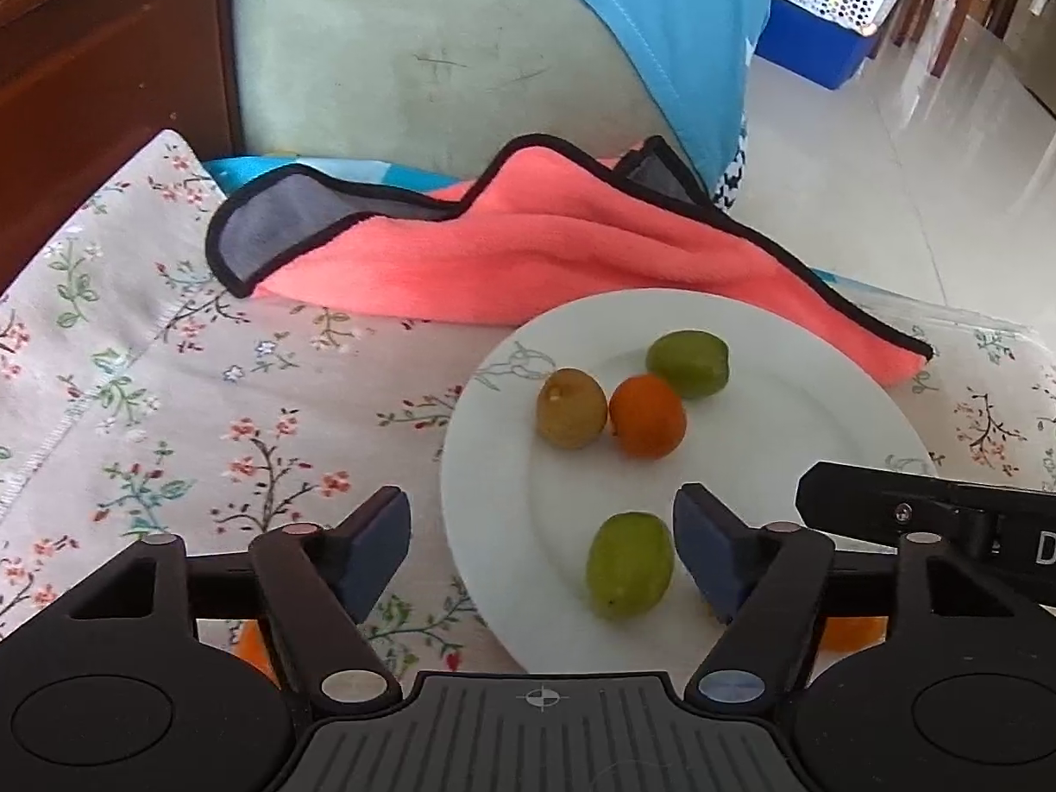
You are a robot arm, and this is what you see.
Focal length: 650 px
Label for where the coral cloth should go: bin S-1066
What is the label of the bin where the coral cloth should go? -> The coral cloth should go in bin S-1066.
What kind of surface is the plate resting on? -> A pale floral-patterned cloth
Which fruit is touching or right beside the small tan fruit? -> The small orange fruit is right beside the tan one.
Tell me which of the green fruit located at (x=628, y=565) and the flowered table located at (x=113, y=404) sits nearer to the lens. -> the green fruit
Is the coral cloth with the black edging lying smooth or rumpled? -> Rumpled, with a corner folded over
